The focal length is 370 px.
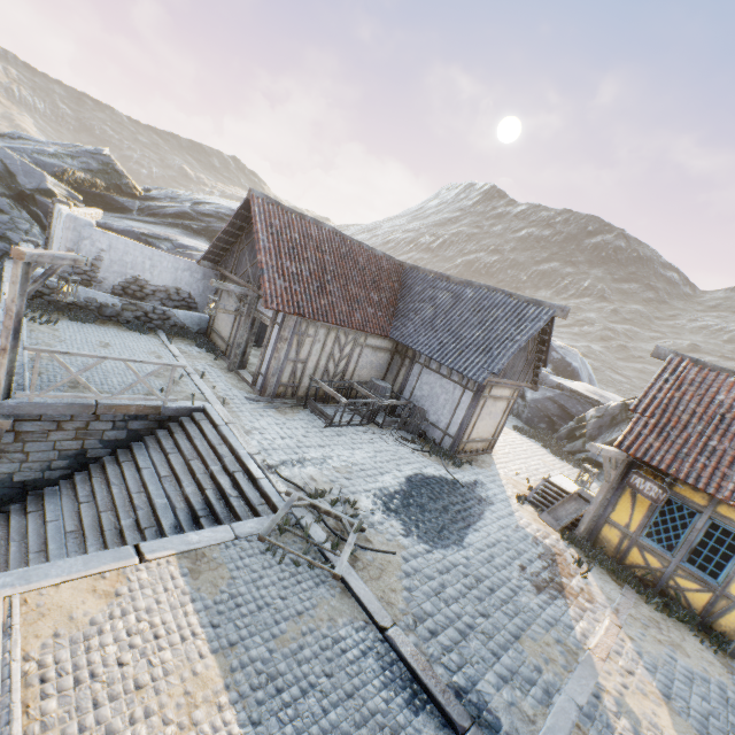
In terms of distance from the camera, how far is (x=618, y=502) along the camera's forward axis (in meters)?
9.70

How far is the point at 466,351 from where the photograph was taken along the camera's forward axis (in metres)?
12.4

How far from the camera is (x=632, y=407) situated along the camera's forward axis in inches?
393

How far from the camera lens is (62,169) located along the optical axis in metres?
22.2

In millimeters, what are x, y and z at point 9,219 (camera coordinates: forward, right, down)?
(16922, -16472, -6795)

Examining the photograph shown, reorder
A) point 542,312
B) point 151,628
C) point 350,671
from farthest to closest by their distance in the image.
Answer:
point 542,312 > point 350,671 > point 151,628

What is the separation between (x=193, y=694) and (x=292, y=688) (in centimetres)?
108

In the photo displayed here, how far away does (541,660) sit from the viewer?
592 centimetres

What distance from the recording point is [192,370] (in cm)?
1183

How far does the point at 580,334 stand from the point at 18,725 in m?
75.3

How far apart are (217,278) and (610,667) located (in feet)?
53.8

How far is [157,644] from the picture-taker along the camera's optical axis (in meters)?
4.21

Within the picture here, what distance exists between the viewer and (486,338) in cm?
1254

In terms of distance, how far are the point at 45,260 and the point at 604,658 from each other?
12.5 m

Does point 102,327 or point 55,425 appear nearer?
point 55,425

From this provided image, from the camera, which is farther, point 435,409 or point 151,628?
point 435,409

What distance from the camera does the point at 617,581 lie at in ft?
29.7

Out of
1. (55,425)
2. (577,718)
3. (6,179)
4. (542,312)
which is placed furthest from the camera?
(6,179)

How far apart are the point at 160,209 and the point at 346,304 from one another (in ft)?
68.4

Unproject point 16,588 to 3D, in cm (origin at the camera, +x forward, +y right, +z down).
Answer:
(422, -403, 254)

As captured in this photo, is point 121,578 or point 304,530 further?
point 304,530

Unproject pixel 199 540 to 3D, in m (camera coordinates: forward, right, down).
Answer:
(5.76, -2.64, 2.71)

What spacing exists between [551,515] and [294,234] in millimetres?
12081
